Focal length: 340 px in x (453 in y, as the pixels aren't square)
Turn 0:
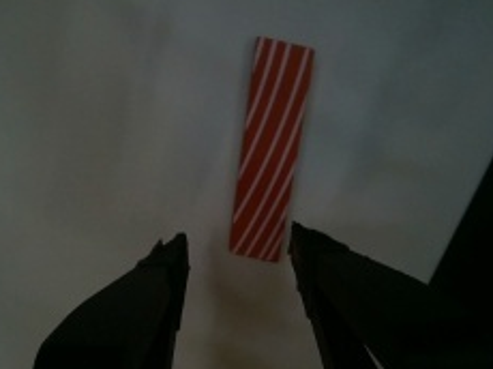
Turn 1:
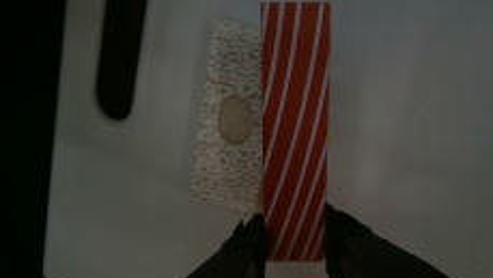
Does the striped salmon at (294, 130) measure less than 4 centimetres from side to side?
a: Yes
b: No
a
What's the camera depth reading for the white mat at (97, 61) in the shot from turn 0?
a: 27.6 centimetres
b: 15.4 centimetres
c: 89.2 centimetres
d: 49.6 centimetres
b
